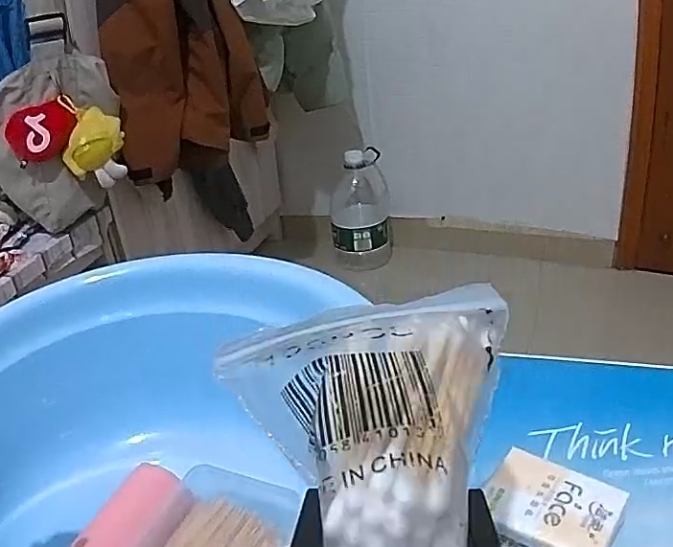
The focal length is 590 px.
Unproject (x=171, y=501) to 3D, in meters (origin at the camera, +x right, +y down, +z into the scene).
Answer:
(-0.078, 0.102, 0.247)

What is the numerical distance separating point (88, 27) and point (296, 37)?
1.584 feet

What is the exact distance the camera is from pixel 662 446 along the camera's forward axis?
0.276 meters

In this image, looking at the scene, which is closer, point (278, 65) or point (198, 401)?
point (198, 401)

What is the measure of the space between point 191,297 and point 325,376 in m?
0.197

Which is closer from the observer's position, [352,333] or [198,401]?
[352,333]

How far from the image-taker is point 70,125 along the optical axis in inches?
35.32

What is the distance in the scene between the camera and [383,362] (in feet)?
0.419

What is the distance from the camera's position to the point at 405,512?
3.95 inches

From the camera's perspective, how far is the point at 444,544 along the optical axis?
0.326 feet

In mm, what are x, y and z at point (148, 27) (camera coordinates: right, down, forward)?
(-331, -434, 922)

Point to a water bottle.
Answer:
(361, 213)

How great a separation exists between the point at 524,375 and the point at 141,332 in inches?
9.08

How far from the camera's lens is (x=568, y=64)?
1334 mm

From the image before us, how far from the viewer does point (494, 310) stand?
14.0 cm

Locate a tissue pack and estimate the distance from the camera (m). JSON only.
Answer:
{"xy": [558, 514], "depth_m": 0.223}

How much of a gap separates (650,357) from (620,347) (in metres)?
0.077

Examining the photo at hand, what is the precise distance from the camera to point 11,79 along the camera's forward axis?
0.860 m

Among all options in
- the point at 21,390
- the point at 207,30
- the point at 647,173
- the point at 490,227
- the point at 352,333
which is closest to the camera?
the point at 352,333
